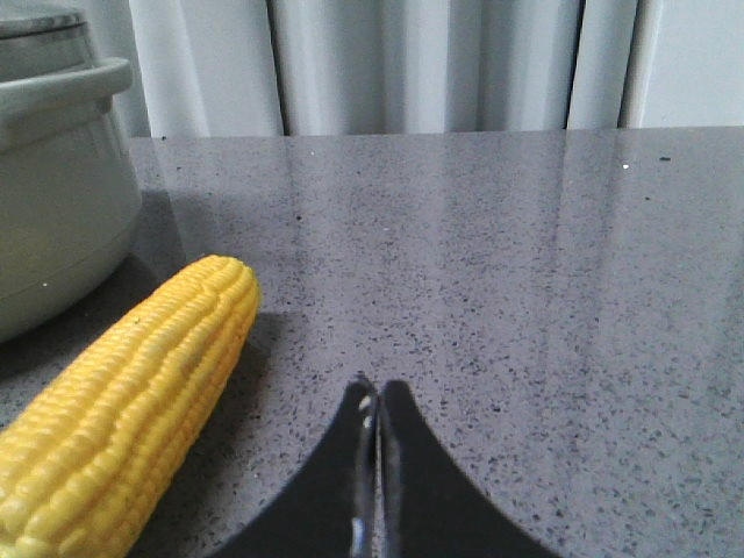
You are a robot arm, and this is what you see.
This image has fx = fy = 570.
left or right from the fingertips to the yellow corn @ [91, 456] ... left
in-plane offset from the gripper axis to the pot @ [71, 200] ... left by 13.9 centimetres; up by 0.7 centimetres
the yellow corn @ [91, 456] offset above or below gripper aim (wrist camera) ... down by 3.0 centimetres
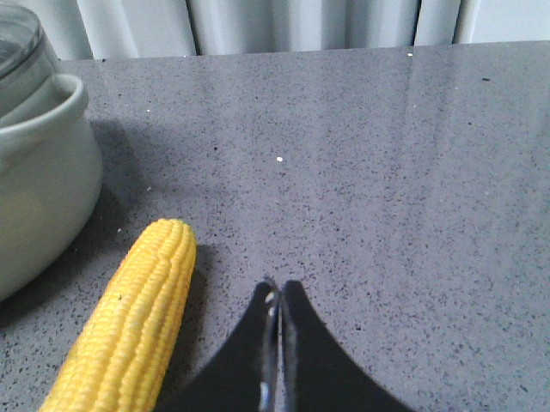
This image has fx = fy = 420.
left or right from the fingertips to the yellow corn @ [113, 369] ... left
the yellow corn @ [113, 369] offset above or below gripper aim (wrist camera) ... down by 7.2 centimetres
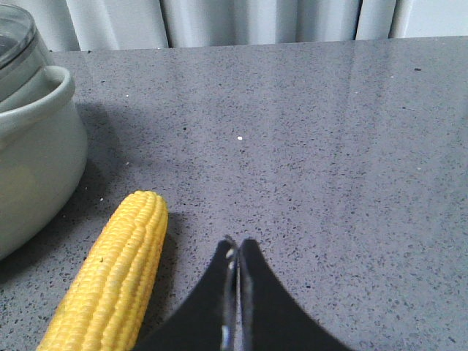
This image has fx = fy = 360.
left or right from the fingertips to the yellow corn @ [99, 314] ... left
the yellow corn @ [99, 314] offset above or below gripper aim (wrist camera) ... down by 7.2 centimetres
